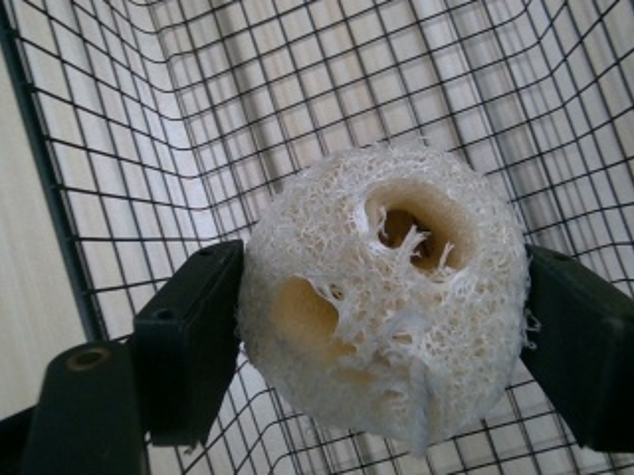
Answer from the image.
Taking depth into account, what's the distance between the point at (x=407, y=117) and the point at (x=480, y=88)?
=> Approximately 3.0 cm
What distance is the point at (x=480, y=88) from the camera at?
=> Approximately 16.4 cm
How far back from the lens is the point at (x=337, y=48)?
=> Approximately 17.4 cm
